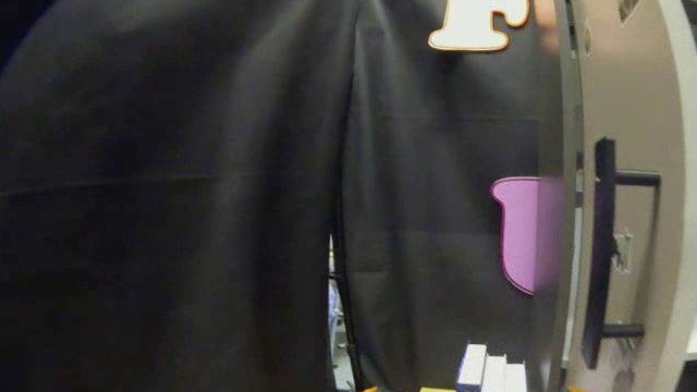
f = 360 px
Input: How far away from the viewer does the spot at <552, 118> sit?
Output: 16.3 in
Input: How far away from the viewer does the spot at <390, 176> sit?
Output: 30.4 in
Input: How far away from the viewer does the spot at <509, 289> sit?
Output: 26.7 in
Input: How far away from the viewer does the spot at <565, 201> sit?
Output: 12.4 in
